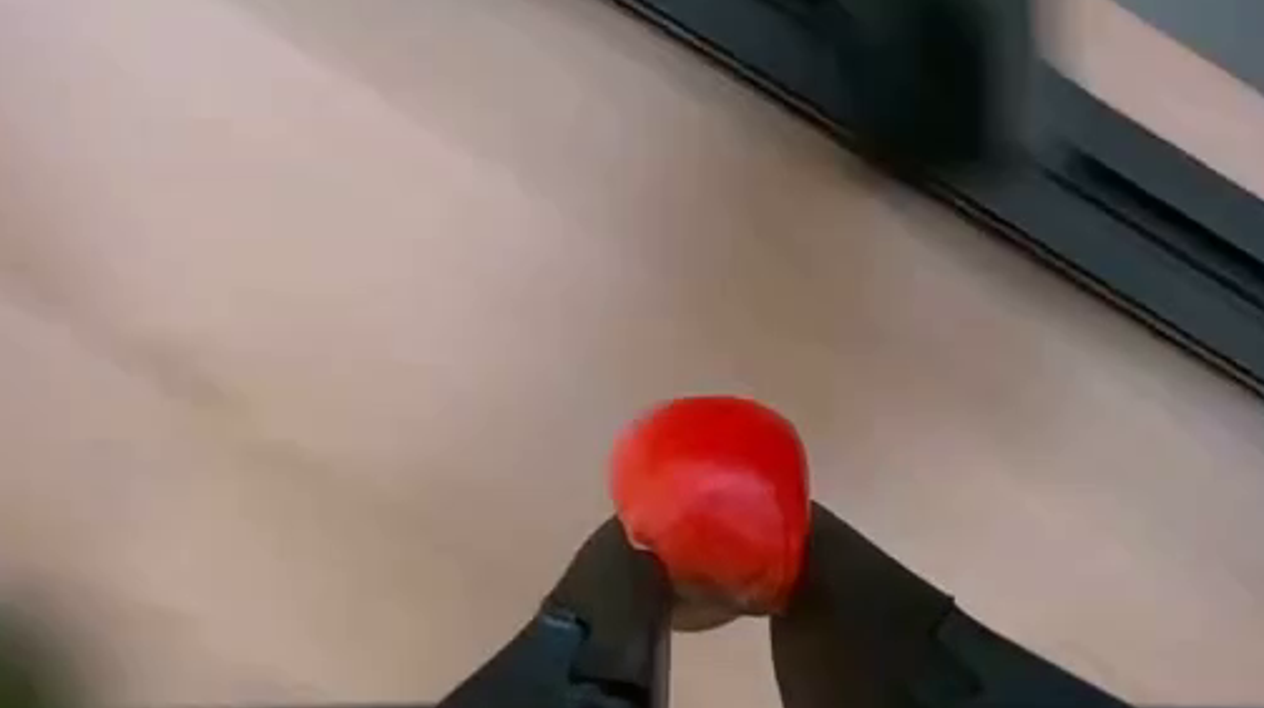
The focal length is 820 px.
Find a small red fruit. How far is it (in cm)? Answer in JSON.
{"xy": [707, 500], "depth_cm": 8.9}
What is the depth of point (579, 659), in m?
0.07
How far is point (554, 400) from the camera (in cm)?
15.8
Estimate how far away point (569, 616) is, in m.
0.07
